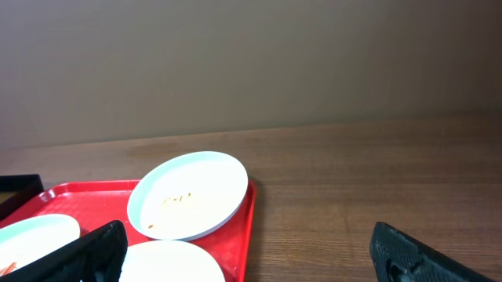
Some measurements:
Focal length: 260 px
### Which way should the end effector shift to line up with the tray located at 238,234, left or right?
Left!

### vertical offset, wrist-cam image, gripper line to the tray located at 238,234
That's 7.0in down, gripper frame.

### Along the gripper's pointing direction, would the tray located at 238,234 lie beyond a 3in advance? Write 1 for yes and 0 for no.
1

